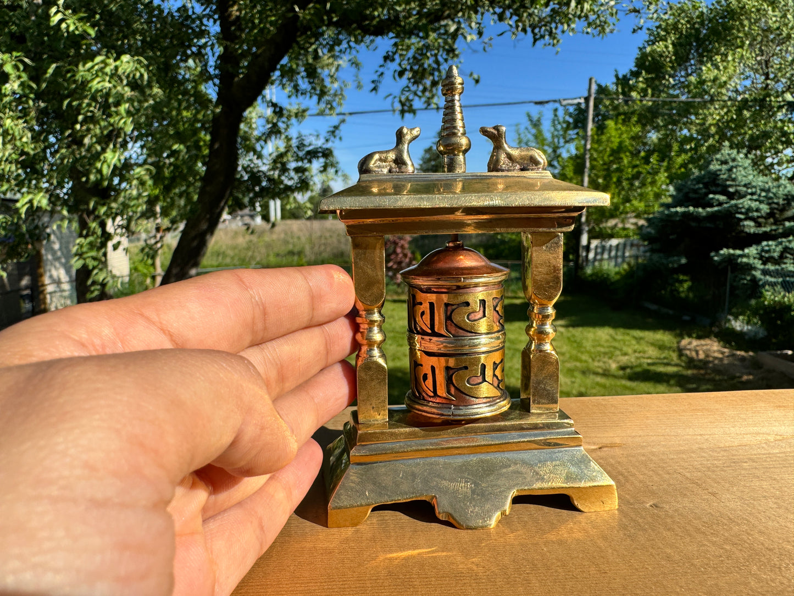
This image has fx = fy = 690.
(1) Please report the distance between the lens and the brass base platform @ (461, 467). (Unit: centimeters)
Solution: Around 20.8 cm
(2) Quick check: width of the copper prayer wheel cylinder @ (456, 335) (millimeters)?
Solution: Around 29 mm
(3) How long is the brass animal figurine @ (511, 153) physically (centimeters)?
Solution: Around 2.3 cm
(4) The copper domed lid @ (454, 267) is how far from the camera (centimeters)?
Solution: Around 20.9 cm
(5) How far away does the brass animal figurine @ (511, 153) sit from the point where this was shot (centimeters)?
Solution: Around 21.6 cm
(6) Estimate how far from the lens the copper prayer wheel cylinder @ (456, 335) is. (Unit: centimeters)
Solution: Around 20.9 cm
